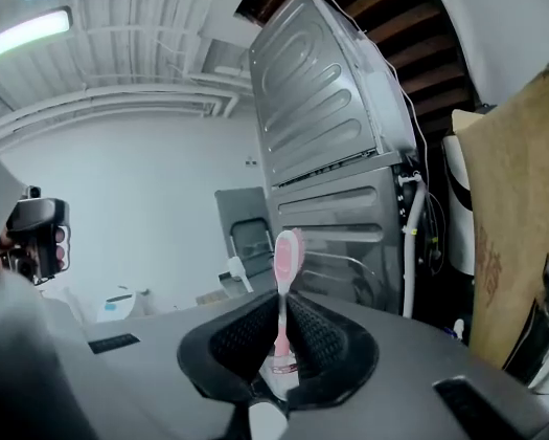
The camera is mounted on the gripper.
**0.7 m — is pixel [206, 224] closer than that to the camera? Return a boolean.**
False

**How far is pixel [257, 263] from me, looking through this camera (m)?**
About 1.93 m.

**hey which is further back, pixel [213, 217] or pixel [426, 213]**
Pixel [213, 217].

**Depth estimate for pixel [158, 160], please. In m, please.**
About 1.58 m.

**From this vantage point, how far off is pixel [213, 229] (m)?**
About 1.86 m.

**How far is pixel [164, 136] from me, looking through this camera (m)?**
About 1.60 m.

